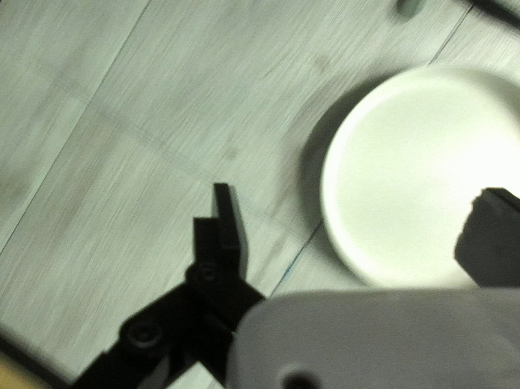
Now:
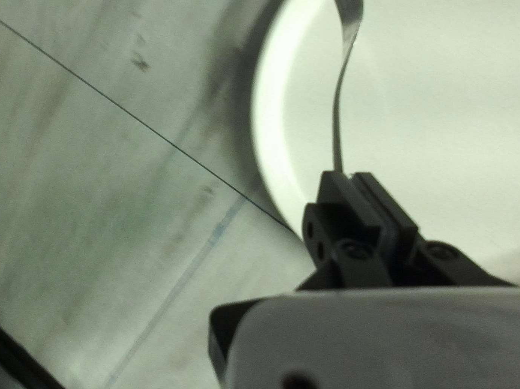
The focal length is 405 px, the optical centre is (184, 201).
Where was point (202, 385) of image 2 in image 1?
hidden
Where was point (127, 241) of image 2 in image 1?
hidden
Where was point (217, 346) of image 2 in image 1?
on the gripper
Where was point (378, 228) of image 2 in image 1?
on the gripper
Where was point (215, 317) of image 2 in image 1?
on the gripper
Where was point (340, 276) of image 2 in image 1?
on the gripper
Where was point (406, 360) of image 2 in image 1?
on the gripper
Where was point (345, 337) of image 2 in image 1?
on the gripper
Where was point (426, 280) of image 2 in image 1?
on the gripper
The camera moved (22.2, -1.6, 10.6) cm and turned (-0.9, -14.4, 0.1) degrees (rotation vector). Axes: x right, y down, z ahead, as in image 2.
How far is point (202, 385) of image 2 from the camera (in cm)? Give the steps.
In image 1: hidden, so can't triangulate
Depth by eye ≈ 36.8 cm
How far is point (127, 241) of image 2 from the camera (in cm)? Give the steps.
In image 1: hidden, so can't triangulate
Depth by eye ≈ 36.8 cm
